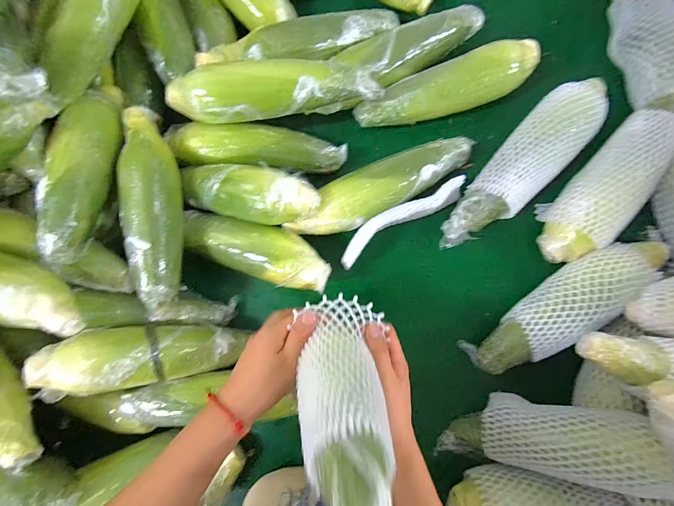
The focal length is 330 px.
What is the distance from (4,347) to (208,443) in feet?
0.912

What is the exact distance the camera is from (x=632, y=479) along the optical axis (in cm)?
30.4

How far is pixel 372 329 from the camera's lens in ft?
1.120

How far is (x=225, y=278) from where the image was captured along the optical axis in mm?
455

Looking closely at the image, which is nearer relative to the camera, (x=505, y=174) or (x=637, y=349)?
(x=637, y=349)

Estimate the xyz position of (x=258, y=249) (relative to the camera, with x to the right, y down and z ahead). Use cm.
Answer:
(-9.4, -0.4, 39.4)

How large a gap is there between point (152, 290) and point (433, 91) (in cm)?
40.6

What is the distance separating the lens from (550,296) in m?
0.386

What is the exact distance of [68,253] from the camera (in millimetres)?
340

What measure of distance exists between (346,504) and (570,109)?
46.2 cm

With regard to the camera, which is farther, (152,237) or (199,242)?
(199,242)

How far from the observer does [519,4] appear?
55.7 cm

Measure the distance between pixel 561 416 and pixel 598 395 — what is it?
6.4 cm

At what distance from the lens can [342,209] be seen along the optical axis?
1.319 ft

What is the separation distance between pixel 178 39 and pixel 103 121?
140 millimetres

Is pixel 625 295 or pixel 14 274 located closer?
pixel 14 274

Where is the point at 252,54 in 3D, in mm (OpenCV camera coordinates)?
(-103, -242, 405)

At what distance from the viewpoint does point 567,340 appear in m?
0.371

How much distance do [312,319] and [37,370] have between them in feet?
0.872

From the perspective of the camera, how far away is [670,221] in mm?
413

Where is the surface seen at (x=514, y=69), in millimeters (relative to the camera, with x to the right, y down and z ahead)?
(224, -232, 420)
